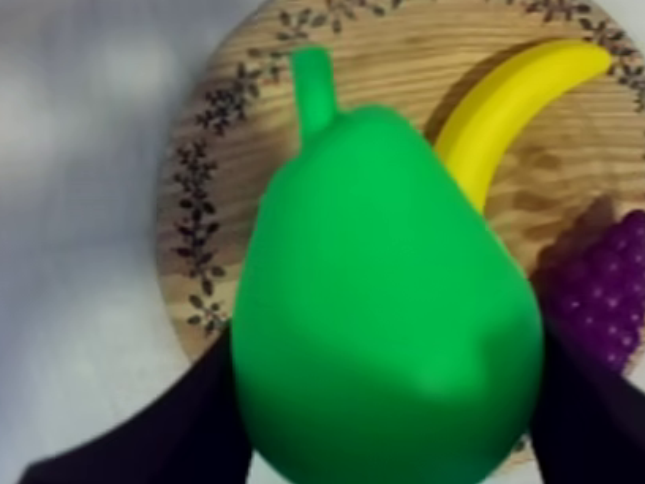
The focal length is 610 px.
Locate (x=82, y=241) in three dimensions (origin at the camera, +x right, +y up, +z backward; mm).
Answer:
(-139, 0, -335)

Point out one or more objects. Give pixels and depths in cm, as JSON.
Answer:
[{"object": "pear", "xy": [383, 340], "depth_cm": 10.4}, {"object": "board", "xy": [226, 100], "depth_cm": 31.8}]

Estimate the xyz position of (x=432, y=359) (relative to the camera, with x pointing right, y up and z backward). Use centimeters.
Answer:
(1.9, -2.0, -10.4)

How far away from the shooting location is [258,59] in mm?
315

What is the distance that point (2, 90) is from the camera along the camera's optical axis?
312 mm

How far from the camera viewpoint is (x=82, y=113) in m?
0.321

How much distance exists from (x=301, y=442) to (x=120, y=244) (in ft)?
0.841

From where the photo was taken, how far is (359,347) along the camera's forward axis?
105mm

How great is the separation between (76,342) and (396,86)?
0.241 meters

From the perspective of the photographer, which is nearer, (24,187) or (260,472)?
(24,187)

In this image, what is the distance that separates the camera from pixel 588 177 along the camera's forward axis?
360 millimetres

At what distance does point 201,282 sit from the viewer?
338 millimetres

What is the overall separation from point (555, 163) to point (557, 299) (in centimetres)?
8.5

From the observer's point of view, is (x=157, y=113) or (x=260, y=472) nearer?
(x=157, y=113)

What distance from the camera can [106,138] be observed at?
1.068ft

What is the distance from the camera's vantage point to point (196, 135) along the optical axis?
1.049 ft

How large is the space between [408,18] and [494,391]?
0.867ft

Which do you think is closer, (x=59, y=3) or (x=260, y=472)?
(x=59, y=3)
